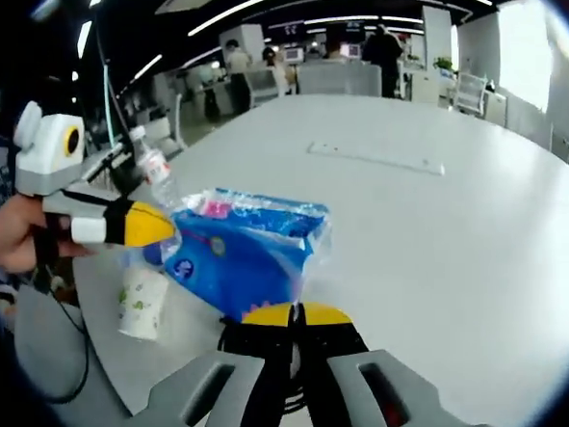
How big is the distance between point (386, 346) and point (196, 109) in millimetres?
4808

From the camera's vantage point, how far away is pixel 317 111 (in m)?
0.665

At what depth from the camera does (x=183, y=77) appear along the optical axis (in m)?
3.386

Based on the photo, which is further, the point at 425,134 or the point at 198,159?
the point at 198,159

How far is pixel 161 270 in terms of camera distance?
257 millimetres

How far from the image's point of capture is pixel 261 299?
0.144 meters

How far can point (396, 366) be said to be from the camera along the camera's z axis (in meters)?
0.044

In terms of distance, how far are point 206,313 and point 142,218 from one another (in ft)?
0.440

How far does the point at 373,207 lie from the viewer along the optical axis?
27.9cm

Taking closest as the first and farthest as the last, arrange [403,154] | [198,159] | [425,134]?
[403,154] < [425,134] < [198,159]

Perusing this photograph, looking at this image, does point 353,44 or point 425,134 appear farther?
point 353,44

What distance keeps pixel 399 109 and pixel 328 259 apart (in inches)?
26.80

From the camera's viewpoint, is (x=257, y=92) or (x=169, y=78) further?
(x=169, y=78)

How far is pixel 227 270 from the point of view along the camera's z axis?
15.8cm

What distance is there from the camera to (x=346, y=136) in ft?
1.532

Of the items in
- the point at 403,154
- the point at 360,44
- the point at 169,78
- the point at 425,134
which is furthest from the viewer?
the point at 169,78

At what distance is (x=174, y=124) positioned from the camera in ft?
4.218

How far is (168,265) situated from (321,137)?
444 millimetres

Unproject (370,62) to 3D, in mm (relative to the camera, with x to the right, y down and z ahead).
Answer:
(1034, -1851, 1827)

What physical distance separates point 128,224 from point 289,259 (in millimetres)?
130

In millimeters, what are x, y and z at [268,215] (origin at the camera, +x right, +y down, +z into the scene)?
(-14, 2, 175)

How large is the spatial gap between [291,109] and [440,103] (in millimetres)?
2914

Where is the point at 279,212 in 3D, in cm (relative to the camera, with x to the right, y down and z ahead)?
(-0.4, -0.1, 17.5)
